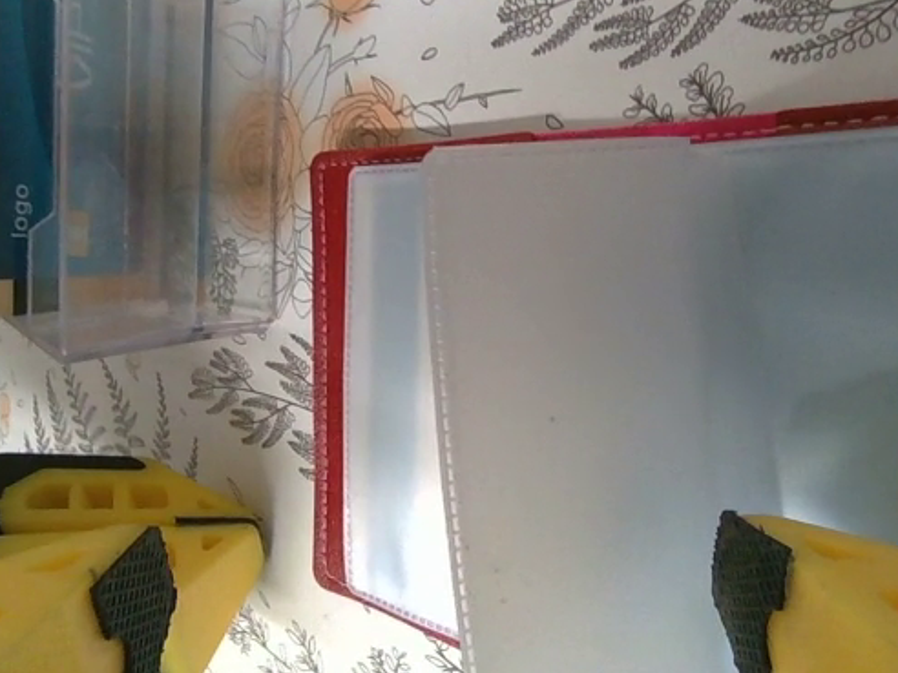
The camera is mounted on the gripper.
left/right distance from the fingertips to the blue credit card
left: 80 mm

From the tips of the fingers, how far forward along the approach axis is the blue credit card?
110 mm

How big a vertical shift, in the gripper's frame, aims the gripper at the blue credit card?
up: 49 mm

